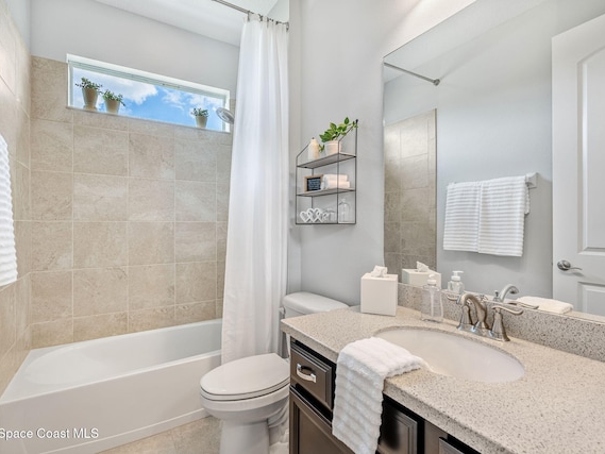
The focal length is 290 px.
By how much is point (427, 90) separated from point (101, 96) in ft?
7.43

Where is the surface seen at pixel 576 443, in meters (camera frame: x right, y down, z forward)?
(0.45, 0.36, 0.49)

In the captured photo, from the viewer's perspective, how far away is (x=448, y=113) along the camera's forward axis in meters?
1.19

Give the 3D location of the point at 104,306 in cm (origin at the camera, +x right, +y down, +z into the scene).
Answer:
(-147, 59, 207)

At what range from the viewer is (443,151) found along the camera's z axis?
3.95 ft

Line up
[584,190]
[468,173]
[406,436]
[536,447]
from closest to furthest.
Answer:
[536,447] → [406,436] → [584,190] → [468,173]

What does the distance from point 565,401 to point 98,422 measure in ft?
6.68

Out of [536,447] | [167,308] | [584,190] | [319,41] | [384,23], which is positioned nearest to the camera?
[536,447]

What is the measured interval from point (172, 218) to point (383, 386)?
210 cm

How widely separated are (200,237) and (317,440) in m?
1.85

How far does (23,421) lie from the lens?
135 centimetres

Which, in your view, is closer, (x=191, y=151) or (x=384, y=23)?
(x=384, y=23)

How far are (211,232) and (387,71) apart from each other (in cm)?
180

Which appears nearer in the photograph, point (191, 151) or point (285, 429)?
point (285, 429)

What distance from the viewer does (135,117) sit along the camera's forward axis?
218cm

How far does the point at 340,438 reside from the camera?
30.8 inches

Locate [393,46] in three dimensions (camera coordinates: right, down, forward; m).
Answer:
(0.44, -0.88, 1.41)

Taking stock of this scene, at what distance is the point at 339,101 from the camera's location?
5.76 ft

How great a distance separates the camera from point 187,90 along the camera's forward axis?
98.4 inches

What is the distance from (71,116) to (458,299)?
2584mm

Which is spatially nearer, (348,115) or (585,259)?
(585,259)

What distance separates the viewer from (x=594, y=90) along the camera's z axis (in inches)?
32.2

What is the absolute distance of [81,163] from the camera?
1.99 metres
